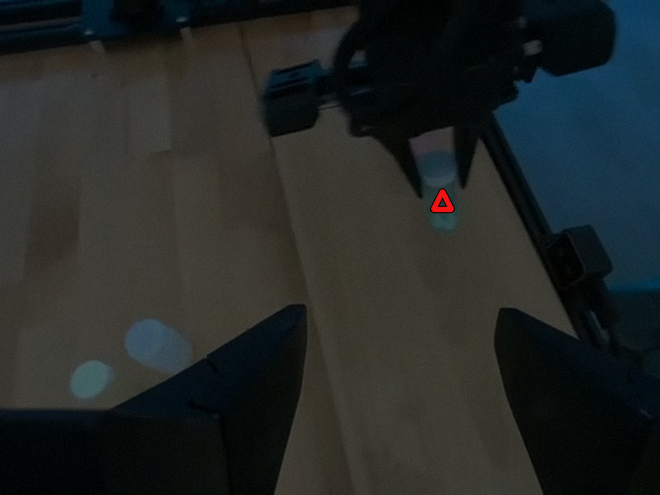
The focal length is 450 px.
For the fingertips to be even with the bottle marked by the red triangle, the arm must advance 8.1 inches.
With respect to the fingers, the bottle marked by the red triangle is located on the right.
